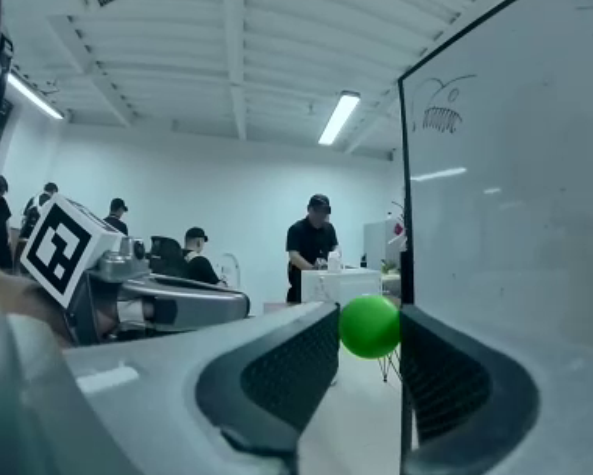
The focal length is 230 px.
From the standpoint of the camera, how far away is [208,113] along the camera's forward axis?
3.05m

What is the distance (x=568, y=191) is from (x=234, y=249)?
11.053ft

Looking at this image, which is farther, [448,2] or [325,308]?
[448,2]

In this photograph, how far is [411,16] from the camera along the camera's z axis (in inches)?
45.60

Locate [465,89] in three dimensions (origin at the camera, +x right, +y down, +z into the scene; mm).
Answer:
(379, -338, 380)

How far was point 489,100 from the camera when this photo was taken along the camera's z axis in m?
0.33

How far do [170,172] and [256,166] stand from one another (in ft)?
4.05

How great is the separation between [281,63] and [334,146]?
5.759 feet

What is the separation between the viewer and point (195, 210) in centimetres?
331.9

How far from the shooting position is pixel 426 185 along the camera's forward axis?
52.6 cm

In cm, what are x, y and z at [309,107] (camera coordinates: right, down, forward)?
(8.2, -137.6, 230.4)

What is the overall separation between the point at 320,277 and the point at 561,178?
1197 millimetres

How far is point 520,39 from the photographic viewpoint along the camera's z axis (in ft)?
0.73

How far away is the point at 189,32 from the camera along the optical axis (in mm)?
1649

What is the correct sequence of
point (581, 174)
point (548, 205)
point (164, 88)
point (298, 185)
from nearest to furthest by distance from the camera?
1. point (581, 174)
2. point (548, 205)
3. point (164, 88)
4. point (298, 185)

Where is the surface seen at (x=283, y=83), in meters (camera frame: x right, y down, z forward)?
(-0.232, -1.657, 2.314)

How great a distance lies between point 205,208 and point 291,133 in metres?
1.65

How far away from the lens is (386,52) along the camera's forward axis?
160.7 centimetres

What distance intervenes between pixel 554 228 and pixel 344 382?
218.2 centimetres

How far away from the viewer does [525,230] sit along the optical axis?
293mm

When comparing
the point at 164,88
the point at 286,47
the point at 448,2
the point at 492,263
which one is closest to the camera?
the point at 492,263

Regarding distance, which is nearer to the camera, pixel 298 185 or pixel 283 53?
pixel 283 53

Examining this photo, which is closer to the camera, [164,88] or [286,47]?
[286,47]
